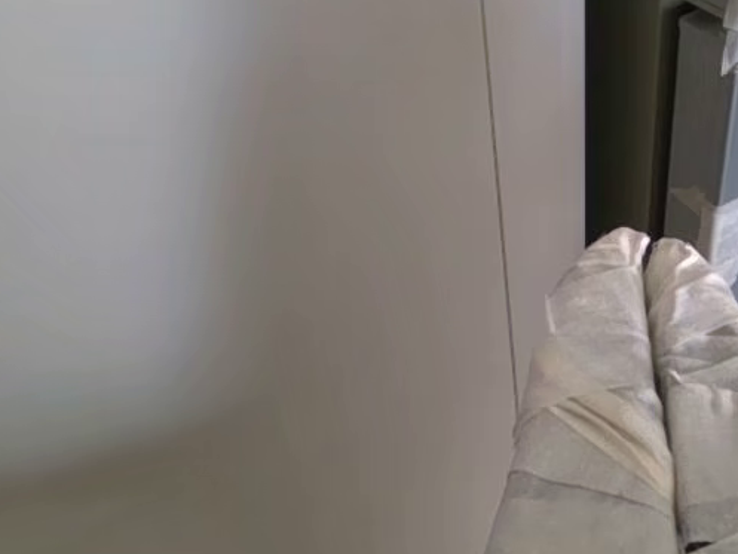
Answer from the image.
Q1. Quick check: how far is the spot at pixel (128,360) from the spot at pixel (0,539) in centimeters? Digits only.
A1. 12.3

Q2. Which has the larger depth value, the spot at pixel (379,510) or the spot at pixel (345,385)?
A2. spot at pixel (379,510)

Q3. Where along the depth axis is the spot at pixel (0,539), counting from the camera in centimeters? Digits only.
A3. 55.0

